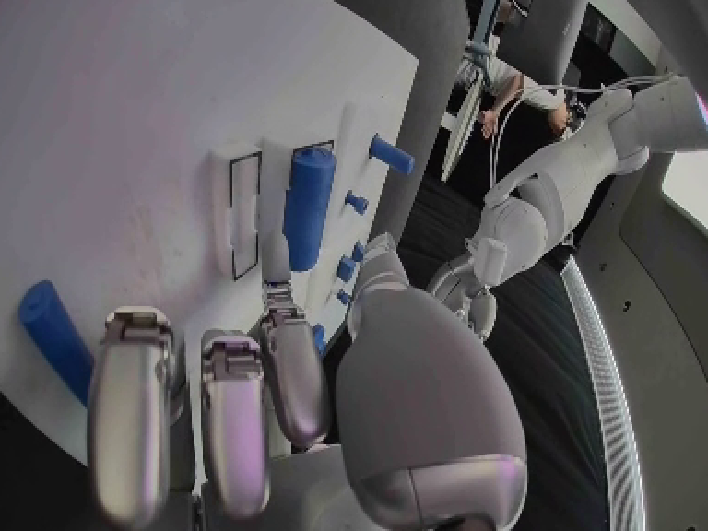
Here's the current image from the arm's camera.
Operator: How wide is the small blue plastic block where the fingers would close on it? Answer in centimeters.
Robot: 2.2 centimetres.
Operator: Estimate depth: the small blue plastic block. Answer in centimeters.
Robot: 12.6 centimetres.
